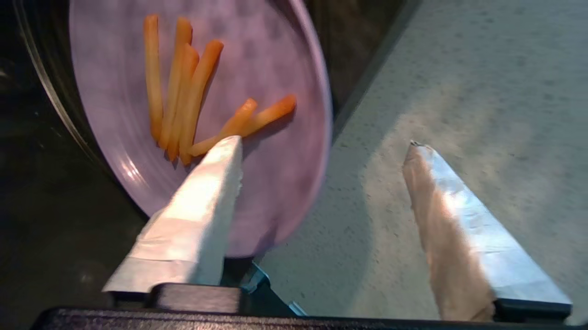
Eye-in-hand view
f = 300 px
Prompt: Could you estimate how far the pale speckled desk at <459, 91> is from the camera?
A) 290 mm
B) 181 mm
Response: B)

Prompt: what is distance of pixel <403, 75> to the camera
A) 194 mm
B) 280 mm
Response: A)

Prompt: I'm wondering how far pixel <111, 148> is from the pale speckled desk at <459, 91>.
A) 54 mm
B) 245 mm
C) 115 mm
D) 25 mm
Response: B)

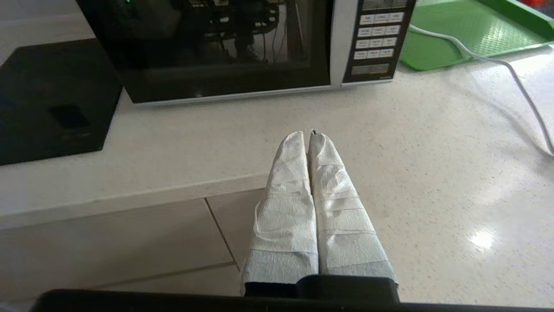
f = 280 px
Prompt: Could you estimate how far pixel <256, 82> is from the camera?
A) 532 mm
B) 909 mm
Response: A)

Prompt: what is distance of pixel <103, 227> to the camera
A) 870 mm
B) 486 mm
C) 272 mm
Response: B)

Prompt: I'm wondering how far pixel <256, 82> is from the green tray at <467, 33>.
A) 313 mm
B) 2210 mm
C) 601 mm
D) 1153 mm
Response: C)

